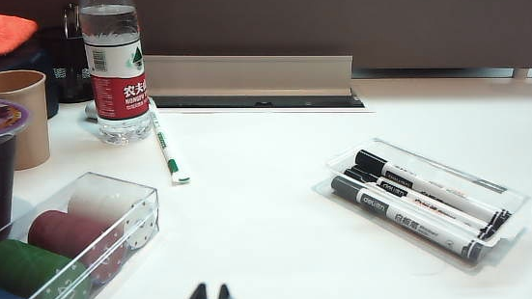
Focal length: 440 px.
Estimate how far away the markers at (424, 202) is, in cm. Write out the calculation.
True size ≈ 13.5 cm
Endpoints: (351, 168), (491, 234)
Apparent size = sqrt((491 - 351)^2 + (234 - 168)^2) = 155 px
Depth = focal length * true size / apparent size = 440 * 13.5 / 155 = 38.3 cm
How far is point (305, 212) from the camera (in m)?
0.41
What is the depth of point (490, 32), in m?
0.73
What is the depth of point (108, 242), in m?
0.32
